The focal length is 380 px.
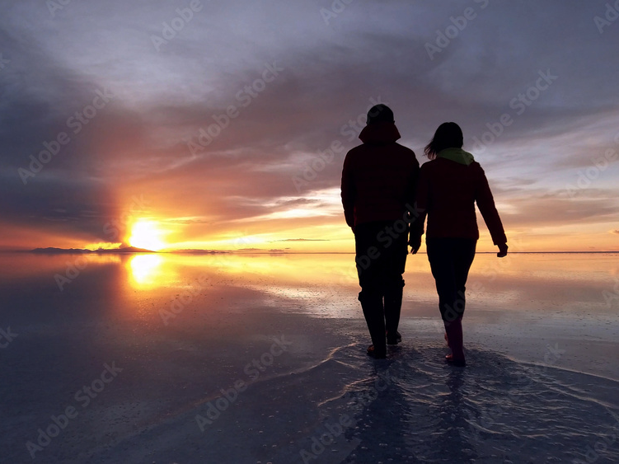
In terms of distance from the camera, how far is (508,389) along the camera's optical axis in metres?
3.01

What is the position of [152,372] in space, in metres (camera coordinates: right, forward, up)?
(-1.43, 3.31, -1.28)

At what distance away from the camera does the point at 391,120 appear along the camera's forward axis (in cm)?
421

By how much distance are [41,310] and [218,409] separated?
575 centimetres

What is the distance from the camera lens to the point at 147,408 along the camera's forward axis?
2.58 metres

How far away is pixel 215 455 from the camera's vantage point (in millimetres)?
2023

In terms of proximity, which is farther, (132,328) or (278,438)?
(132,328)

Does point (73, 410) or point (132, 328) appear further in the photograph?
point (132, 328)

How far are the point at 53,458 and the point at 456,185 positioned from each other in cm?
400

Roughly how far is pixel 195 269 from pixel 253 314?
44.2ft

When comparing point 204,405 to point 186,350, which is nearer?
point 204,405

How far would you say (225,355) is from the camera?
3844 millimetres

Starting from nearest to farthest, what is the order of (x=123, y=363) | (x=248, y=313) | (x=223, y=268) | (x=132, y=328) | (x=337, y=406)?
(x=337, y=406) → (x=123, y=363) → (x=132, y=328) → (x=248, y=313) → (x=223, y=268)

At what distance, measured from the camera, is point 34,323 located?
5381mm

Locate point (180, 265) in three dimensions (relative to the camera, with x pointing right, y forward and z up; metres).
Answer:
(-7.92, 22.47, -2.09)

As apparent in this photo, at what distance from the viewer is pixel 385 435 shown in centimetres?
226

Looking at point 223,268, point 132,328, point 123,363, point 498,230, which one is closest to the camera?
point 123,363

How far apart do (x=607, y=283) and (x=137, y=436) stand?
43.5 ft

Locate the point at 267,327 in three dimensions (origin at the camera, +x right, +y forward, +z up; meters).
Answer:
(-0.60, 5.21, -1.34)

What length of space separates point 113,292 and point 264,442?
8.16 metres

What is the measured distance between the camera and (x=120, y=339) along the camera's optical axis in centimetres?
443

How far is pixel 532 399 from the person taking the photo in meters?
2.82

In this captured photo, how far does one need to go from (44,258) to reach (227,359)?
5122 centimetres
